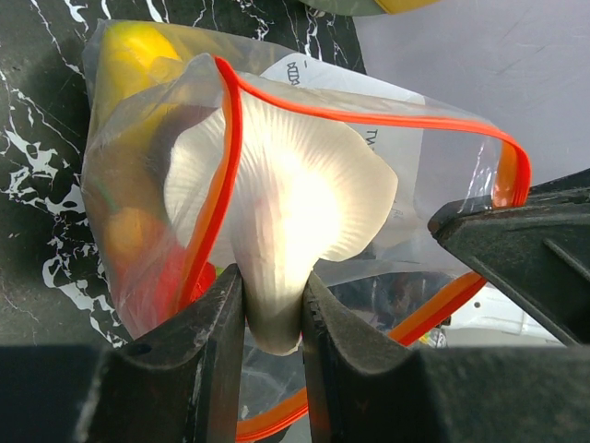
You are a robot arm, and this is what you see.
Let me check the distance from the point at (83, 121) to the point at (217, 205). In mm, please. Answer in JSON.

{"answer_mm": 211}

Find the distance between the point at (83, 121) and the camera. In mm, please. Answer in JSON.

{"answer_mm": 285}

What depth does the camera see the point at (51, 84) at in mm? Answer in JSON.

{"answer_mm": 267}

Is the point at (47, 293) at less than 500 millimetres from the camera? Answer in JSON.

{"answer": true}

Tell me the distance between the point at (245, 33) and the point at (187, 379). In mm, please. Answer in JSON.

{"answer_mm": 421}

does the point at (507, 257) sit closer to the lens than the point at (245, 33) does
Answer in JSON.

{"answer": true}

